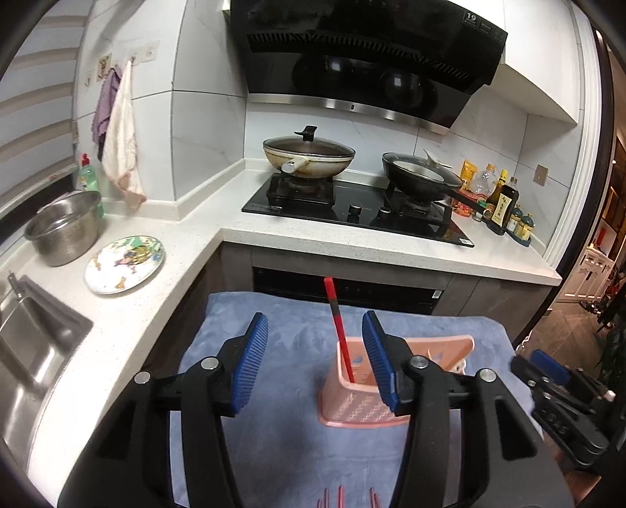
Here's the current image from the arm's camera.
What is the distance between the camera and the pink basket at (354, 406)? [centimetres] Number only. -> 23.4
The spot at pixel (270, 189) from the blue mat at (282, 442), distance? [centimetres] Number only. -> 71.3
Find the depth of the blue mat at (282, 442). [centimetres] Number only. -> 25.3
From this vantage point, how far off is the spot at pixel (241, 357)? [centimetres] Number only. -> 8.2
The spot at pixel (451, 263) closer than 90 cm to the lens? Reply YES or NO. -> YES
camera to the spot at pixel (308, 166) distance pls
[centimetres] Number only. -> 69.1
The pink basket at (354, 406) to the spot at pixel (284, 111), how far? [centimetres] Number only. -> 108.8
The spot at pixel (284, 111) is how far from the camera? [centimetres] Number only. -> 93.5
